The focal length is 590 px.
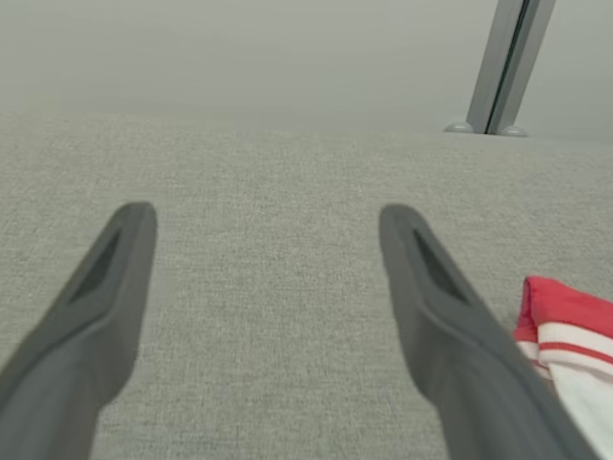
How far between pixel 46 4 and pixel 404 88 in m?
0.446

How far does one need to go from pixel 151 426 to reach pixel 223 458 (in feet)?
0.095

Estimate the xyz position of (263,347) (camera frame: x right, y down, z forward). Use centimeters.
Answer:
(-1.8, 4.8, 25.1)

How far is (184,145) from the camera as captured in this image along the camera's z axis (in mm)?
396

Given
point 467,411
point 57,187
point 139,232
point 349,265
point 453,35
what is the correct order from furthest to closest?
point 453,35
point 57,187
point 349,265
point 139,232
point 467,411

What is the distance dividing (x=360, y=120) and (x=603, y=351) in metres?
0.553

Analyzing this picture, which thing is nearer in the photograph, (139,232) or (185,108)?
(139,232)

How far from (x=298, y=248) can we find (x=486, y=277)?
0.094m

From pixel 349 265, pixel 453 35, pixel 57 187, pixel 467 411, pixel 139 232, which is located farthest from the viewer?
pixel 453 35

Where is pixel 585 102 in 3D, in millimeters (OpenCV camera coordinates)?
(356, -164, 756)

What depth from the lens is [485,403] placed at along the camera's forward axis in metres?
0.071

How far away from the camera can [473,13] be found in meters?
0.685

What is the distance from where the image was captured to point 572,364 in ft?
0.791

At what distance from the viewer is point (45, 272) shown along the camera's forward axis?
10.87 inches

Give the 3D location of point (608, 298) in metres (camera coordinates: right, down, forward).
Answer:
(0.145, 0.033, 0.292)

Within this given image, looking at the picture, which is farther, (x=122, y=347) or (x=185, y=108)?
(x=185, y=108)

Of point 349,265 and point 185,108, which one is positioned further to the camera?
point 185,108

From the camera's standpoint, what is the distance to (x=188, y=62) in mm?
715

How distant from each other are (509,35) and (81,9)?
51.3 centimetres

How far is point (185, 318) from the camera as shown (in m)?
0.260

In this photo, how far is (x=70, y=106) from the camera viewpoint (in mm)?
750

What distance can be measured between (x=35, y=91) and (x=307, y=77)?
349 mm

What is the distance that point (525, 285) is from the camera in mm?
275
